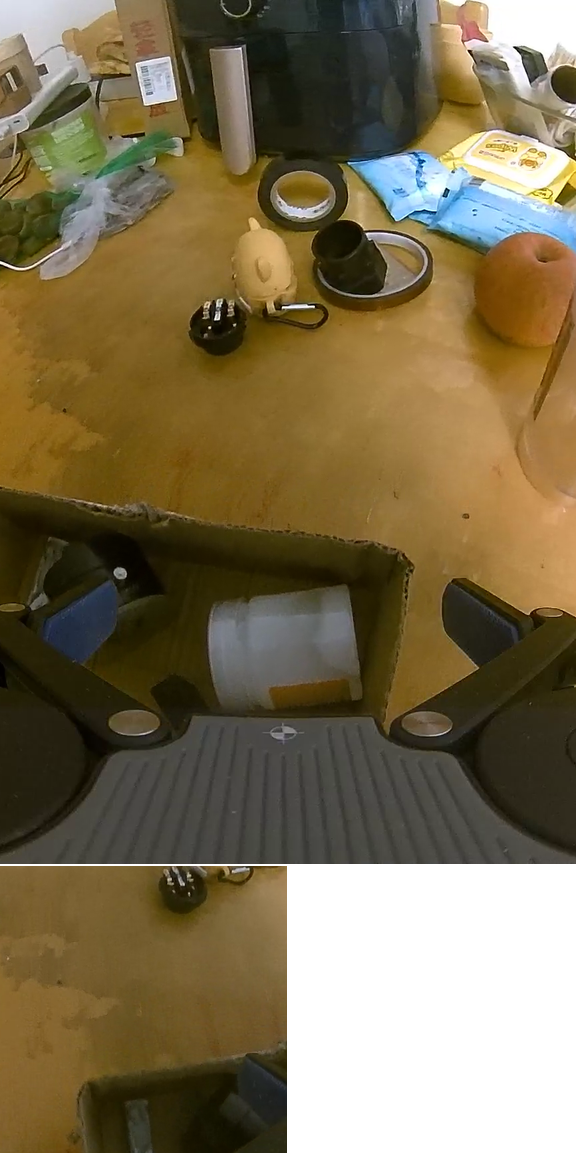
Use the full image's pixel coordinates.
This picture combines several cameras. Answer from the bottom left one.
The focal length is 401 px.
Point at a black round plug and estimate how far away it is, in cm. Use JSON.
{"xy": [182, 886], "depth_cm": 33.3}
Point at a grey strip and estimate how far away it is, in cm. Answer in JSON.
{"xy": [139, 1125], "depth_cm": 24.7}
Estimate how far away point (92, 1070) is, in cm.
27.9
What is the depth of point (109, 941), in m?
0.33
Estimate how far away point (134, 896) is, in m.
0.35
